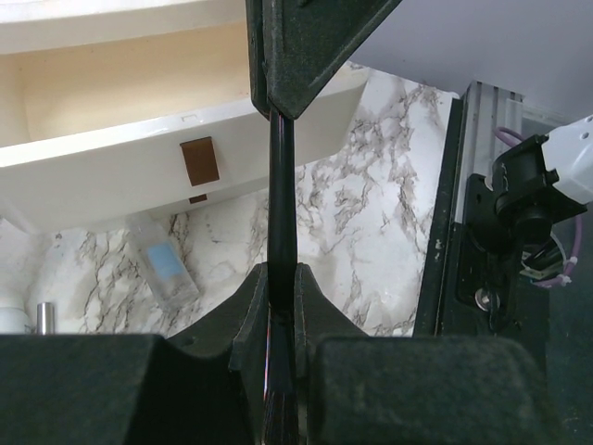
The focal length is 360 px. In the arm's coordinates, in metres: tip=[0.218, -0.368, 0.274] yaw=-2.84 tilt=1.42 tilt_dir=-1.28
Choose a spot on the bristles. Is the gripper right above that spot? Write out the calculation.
Bristles: at (281, 195)
Going straight down, the gripper lands at: (283, 272)
Gap right in the image ~ -0.003 m
Gap up in the image ~ 0.020 m
Image right, in the arm's axes = (cos(yaw), sin(yaw)) = (cos(-2.84), sin(-2.84)) = (-0.955, -0.297)
Image up, in the arm's axes = (-sin(yaw), cos(yaw)) = (0.297, -0.955)
Move = gap right * image right + gap up * image up = -0.003 * (-0.955, -0.297) + 0.020 * (0.297, -0.955) = (0.009, -0.018) m
New position = tip + move = (0.218, -0.368) + (0.009, -0.018) = (0.227, -0.386) m
Distance to move = sqrt(0.009**2 + (-0.018)**2) = 0.02012 m
Lined up (within 0.02 m)? 0.02012 >= 0.02, so no
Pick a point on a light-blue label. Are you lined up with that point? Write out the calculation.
Light-blue label: at (166, 268)
Going straight down, the gripper lands at: (283, 272)
Gap right in the image ~ -0.109 m
Gap up in the image ~ 0.096 m
Image right, in the arm's axes = (cos(yaw), sin(yaw)) = (cos(-2.84), sin(-2.84)) = (-0.955, -0.297)
Image up, in the arm's axes = (-sin(yaw), cos(yaw)) = (0.297, -0.955)
Move = gap right * image right + gap up * image up = -0.109 * (-0.955, -0.297) + 0.096 * (0.297, -0.955) = (0.133, -0.059) m
New position = tip + move = (0.218, -0.368) + (0.133, -0.059) = (0.351, -0.427) m
Distance to move = sqrt(0.133**2 + (-0.059)**2) = 0.145 m
Lined up (within 0.02 m)? 0.145 >= 0.02, so no
